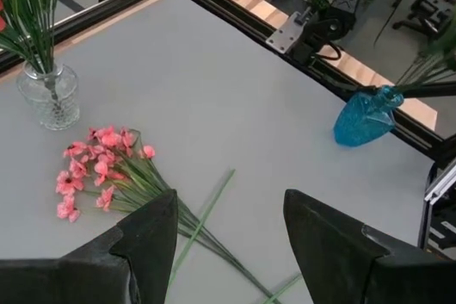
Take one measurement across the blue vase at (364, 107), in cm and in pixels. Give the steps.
Physical size ≈ 9.1 cm
Edge pixels: (358, 91), (377, 137)
Size in the image = √((377 − 358)² + (137 − 91)²) = 50 px
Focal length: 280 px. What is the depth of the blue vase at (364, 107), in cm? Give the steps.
Depth = focal length × physical size / size in the image = 280 × 9.1 / 50 = 51.0 cm
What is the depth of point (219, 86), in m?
0.544
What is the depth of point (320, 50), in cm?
58.9
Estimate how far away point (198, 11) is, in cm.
64.7
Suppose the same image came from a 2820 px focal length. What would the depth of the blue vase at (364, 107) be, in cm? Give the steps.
Depth = focal length × physical size / size in the image = 2820 × 9.1 / 50 = 513.2 cm
